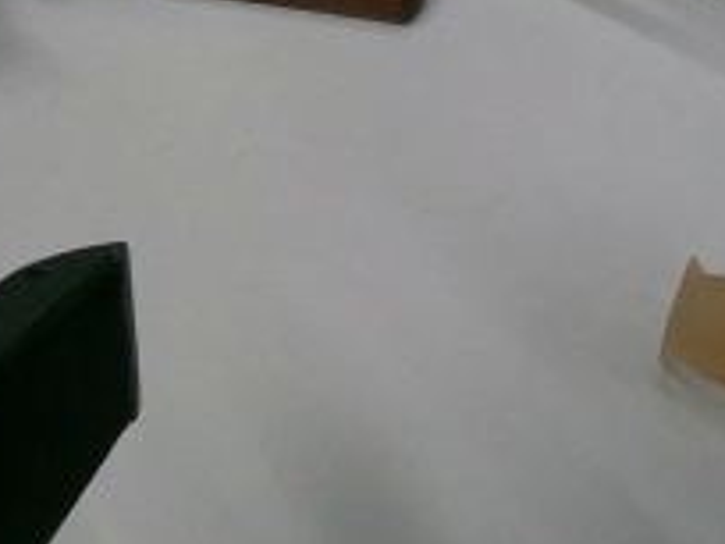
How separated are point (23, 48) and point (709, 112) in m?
0.222

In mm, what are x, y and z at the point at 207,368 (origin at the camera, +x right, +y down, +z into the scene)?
(-32, 20, 169)

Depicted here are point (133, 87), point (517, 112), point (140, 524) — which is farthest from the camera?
point (133, 87)

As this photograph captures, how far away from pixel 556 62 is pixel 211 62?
0.106m

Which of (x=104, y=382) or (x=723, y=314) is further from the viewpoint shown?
(x=723, y=314)

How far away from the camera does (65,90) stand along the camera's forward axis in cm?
24.6

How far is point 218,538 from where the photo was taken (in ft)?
0.477

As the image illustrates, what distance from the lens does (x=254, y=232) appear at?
0.624ft

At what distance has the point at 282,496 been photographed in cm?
14.8

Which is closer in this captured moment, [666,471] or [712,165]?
[666,471]

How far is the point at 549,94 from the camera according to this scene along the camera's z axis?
7.84 inches

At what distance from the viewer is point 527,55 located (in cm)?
21.0

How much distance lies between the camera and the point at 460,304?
0.165 metres

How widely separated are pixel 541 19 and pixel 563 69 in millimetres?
24

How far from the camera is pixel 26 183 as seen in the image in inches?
8.72

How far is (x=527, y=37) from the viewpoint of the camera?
216mm

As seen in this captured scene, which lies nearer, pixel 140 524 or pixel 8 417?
pixel 8 417

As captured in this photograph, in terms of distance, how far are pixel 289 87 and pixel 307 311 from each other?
0.081 m

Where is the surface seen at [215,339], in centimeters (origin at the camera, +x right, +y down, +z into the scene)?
(-3.2, 1.4, 17.3)

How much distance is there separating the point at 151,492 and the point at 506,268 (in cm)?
8.4

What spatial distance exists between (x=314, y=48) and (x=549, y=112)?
7.9 centimetres

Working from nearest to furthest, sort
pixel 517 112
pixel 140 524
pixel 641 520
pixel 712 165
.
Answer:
pixel 641 520
pixel 140 524
pixel 712 165
pixel 517 112

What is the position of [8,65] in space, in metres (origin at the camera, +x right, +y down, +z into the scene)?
(-0.118, -0.069, 0.262)
